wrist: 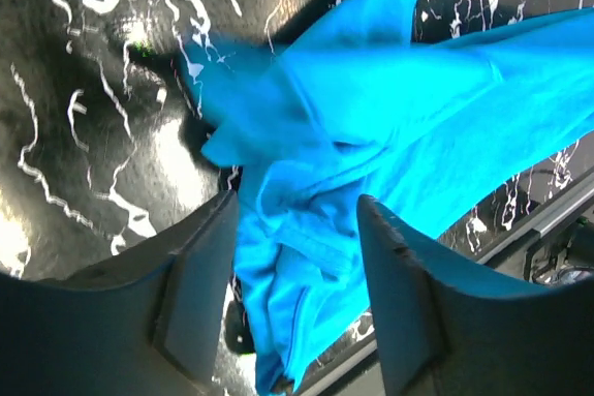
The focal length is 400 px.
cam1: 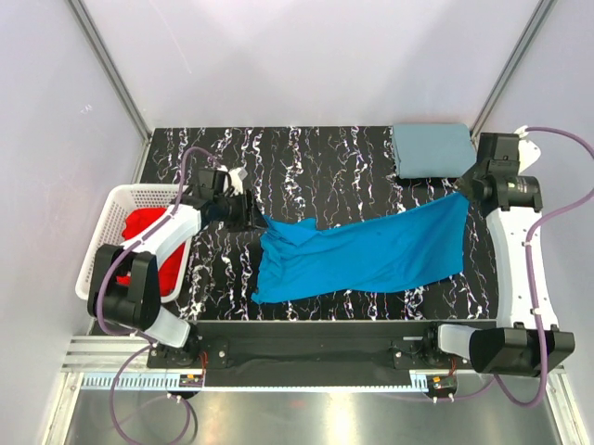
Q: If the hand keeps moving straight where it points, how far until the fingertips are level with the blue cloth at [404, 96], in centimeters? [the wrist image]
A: 8.3cm
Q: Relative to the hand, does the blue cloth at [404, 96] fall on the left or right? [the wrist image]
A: Right
